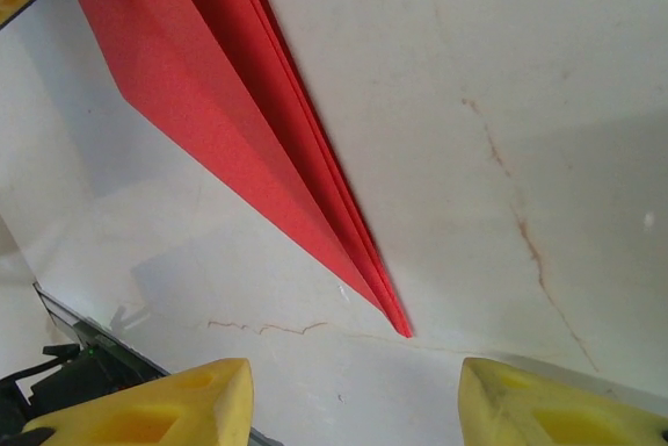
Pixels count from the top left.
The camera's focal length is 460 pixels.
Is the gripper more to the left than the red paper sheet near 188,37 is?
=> no
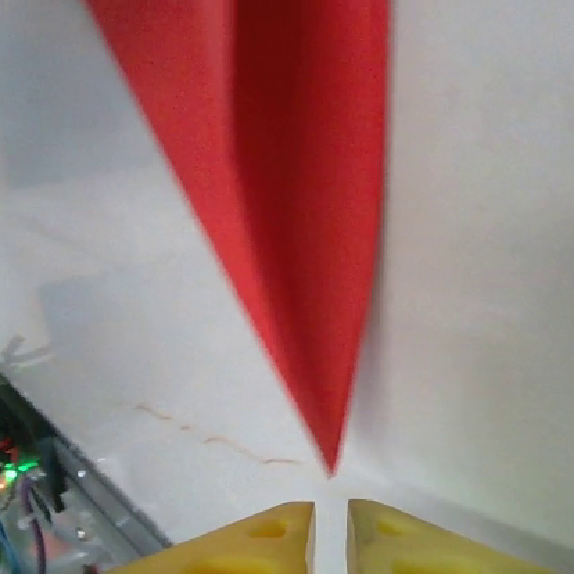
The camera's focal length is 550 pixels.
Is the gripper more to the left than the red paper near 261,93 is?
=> no
